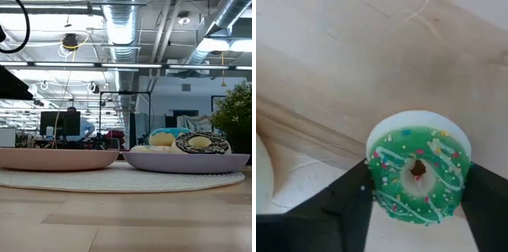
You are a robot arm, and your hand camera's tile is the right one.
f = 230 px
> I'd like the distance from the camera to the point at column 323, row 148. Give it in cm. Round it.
11 cm.
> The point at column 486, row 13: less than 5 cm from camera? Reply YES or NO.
NO.
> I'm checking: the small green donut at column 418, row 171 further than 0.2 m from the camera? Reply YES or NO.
NO.
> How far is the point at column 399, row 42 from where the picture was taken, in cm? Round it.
8 cm.
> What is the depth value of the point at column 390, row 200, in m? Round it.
0.09 m.
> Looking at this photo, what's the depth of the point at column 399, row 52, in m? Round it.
0.09 m.
